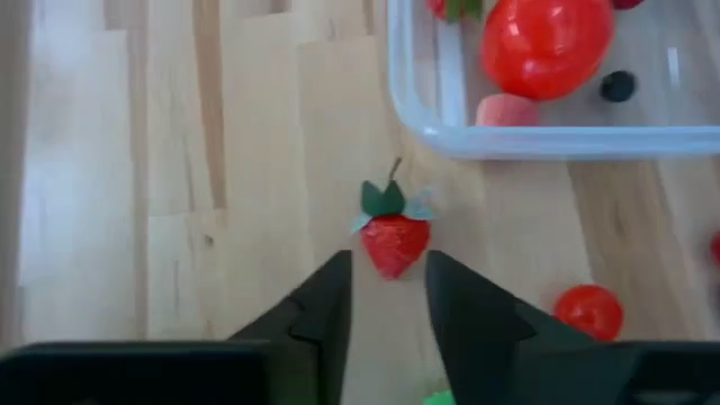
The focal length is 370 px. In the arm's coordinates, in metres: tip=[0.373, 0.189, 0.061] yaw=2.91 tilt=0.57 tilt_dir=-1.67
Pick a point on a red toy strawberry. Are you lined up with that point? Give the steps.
Red toy strawberry: at (394, 225)
Where the gripper would land: (396, 274)
Error right in the picture ≈ -0.001 m
Error up in the picture ≈ 0.020 m
Picture right, in the arm's axes = (cos(yaw), sin(yaw)) = (cos(2.91), sin(2.91)) = (-0.973, 0.230)
Picture up, in the arm's axes = (-sin(yaw), cos(yaw)) = (-0.230, -0.973)
Move = error right * picture right + error up * picture up = -0.001 * (-0.973, 0.230) + 0.020 * (-0.230, -0.973) = (-0.004, -0.020) m
New position = tip + move = (0.373, 0.189) + (-0.004, -0.020) = (0.369, 0.169) m
Distance to move = sqrt((-0.004)^2 + (-0.020)^2) = 0.02040 m
Lined up (within 0.02 m)? 0.02040 >= 0.02, so no
